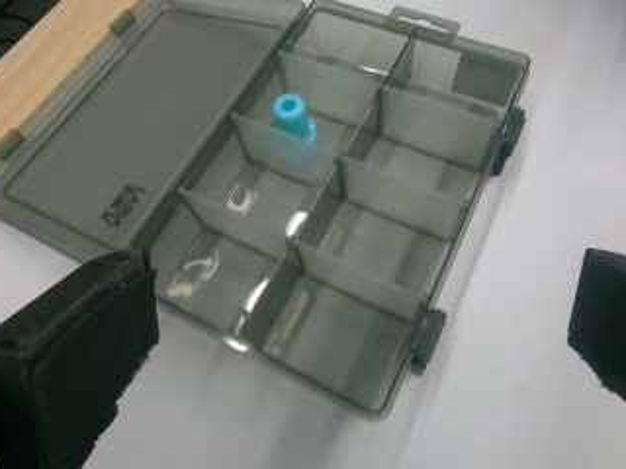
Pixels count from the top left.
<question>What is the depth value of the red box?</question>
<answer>not found</answer>
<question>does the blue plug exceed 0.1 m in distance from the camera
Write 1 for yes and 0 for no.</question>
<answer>1</answer>
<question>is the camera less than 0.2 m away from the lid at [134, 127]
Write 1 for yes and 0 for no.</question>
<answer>0</answer>
